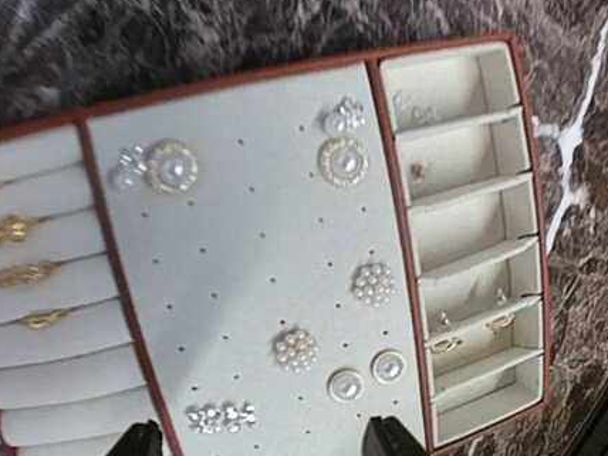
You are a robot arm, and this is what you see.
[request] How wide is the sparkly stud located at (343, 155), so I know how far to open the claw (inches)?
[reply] 0.6 inches.
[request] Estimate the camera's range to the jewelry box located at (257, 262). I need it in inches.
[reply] 5.8 inches.
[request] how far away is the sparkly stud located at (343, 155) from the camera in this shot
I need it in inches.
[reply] 5.8 inches.
